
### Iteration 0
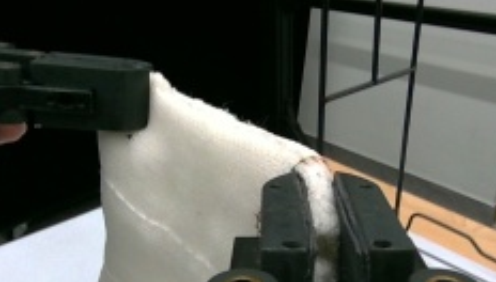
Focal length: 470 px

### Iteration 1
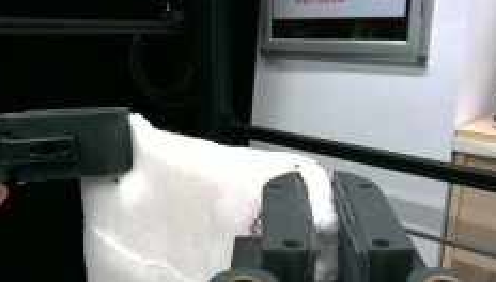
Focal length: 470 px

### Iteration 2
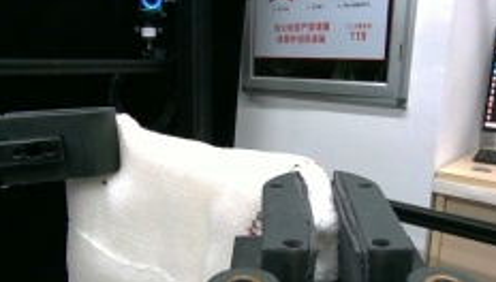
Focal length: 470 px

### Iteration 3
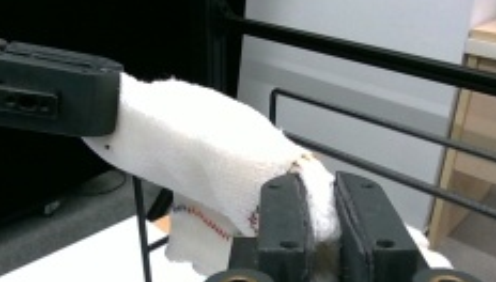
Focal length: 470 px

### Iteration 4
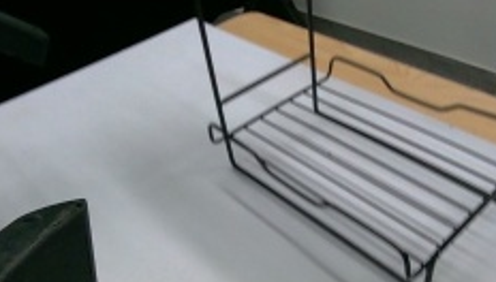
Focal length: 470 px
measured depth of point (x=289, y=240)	13.2 inches
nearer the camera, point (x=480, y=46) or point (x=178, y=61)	point (x=178, y=61)
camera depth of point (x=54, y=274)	3.0 inches
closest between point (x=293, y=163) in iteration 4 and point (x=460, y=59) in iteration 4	point (x=293, y=163) in iteration 4
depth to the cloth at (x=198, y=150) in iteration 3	5.4 inches
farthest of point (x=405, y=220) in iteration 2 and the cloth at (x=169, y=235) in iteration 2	point (x=405, y=220) in iteration 2
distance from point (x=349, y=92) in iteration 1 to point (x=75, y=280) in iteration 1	47.5 inches
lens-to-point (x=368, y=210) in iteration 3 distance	3.5 inches
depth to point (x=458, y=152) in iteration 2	56.1 inches
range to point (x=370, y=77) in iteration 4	20.7 inches
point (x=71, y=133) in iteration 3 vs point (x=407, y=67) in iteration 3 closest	point (x=71, y=133) in iteration 3
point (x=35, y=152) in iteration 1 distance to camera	6.3 inches
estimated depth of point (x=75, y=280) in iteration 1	68.2 inches
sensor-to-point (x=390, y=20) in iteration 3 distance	52.4 inches
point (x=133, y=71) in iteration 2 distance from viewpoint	56.3 inches
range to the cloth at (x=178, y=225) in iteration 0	6.7 inches
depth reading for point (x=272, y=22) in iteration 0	59.7 inches
